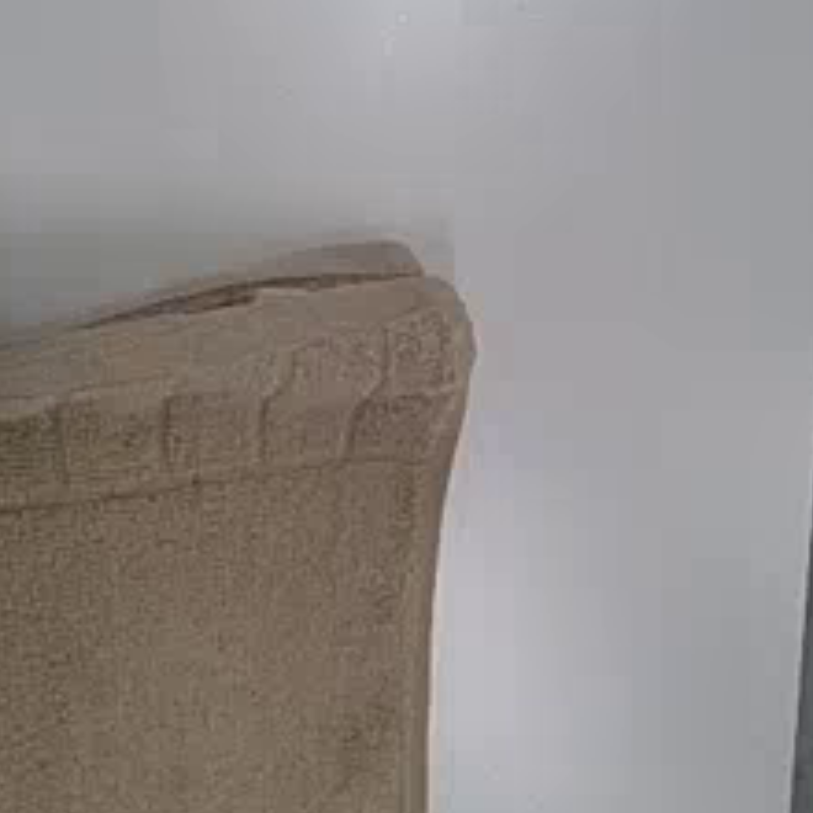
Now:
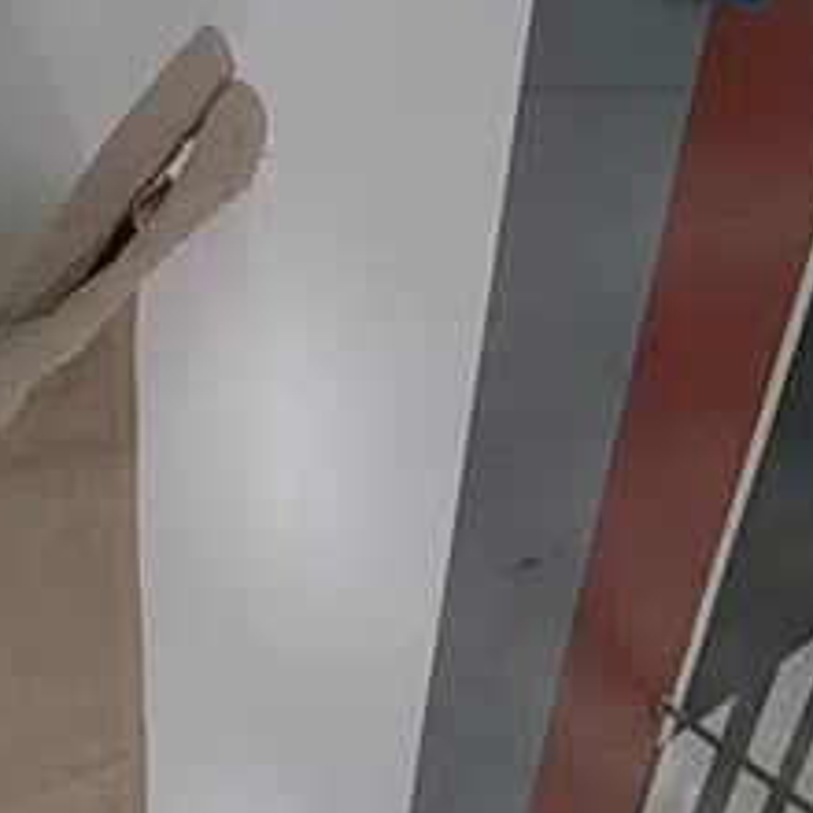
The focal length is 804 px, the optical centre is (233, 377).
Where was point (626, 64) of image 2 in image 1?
hidden
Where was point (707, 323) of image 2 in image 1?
out of view
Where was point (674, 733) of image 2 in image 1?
out of view
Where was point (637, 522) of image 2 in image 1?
out of view
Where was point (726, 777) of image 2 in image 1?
out of view
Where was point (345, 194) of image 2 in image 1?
[632, 460]
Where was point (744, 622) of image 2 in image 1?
out of view
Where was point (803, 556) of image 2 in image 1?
out of view
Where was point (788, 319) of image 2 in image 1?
out of view
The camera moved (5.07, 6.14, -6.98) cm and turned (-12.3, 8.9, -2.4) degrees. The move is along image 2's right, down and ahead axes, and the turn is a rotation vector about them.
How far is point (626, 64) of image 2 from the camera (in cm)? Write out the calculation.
Match in image 1: hidden, so can't triangulate
Depth ≈ 171.1 cm
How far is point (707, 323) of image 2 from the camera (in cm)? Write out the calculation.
Match in image 1: out of view, so can't triangulate
Depth ≈ 229.7 cm
